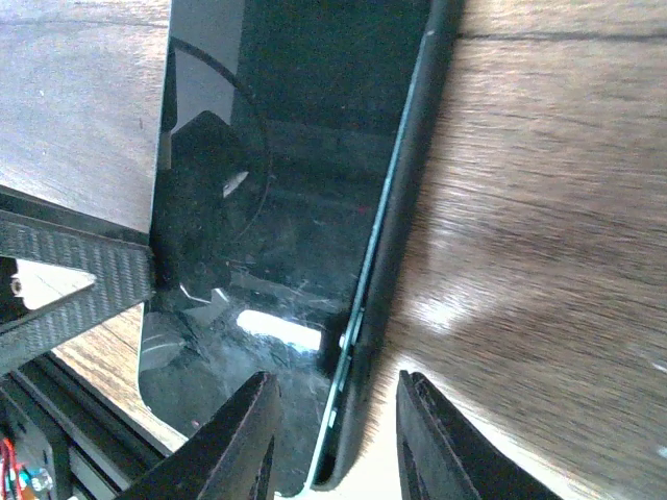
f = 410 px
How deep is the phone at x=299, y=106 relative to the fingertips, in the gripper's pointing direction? 0.028 metres.
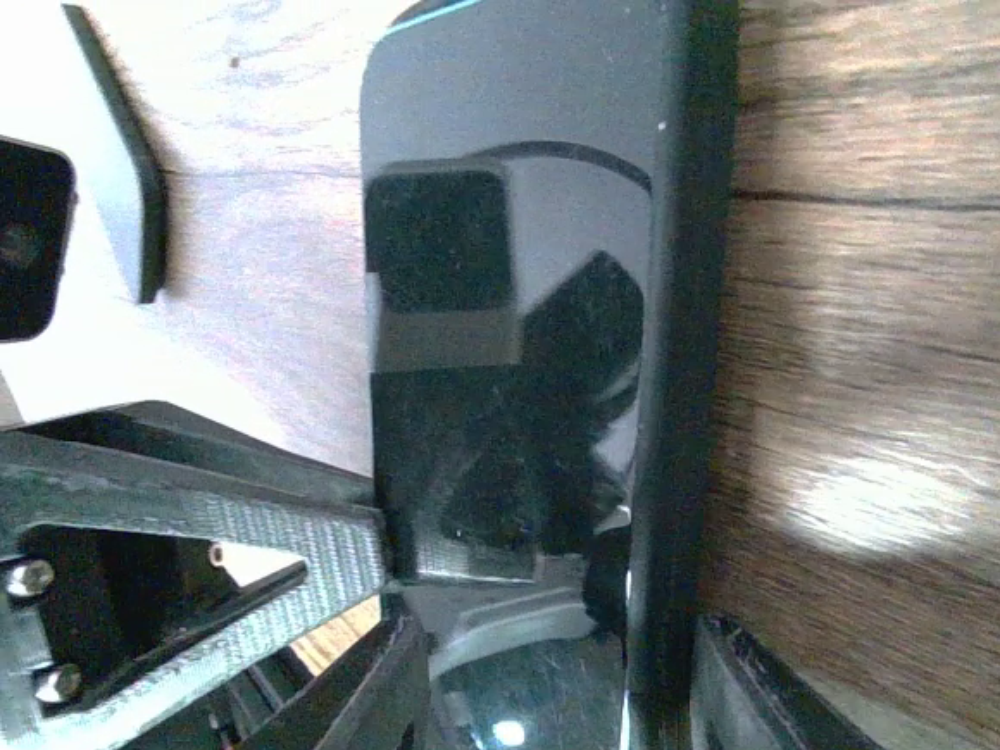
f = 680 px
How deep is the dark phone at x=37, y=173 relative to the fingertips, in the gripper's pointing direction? 0.077 metres.
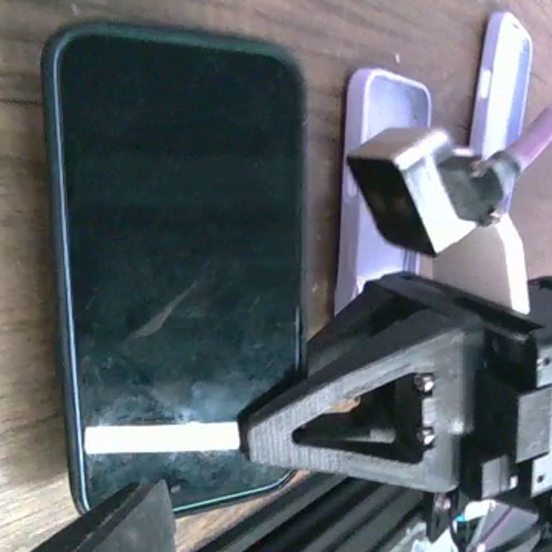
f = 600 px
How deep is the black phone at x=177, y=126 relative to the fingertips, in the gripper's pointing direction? 0.111 metres.
